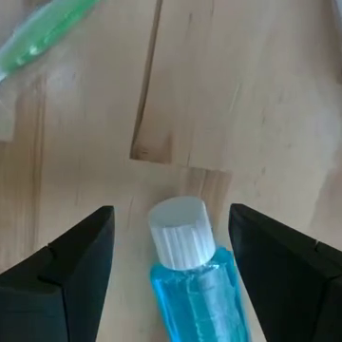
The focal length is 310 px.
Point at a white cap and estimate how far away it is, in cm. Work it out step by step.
Pixel: (179, 231)
Edge pixels: (171, 197), (191, 268)
Size in pixels = sqrt((191 - 171)^2 + (268 - 197)^2) = 74 px
Physical size: about 2.9 cm
Depth = focal length * physical size / size in pixels = 310 * 2.9 / 74 = 12.1 cm
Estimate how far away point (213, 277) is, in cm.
12.8
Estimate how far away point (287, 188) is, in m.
0.136
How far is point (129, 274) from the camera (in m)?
0.138
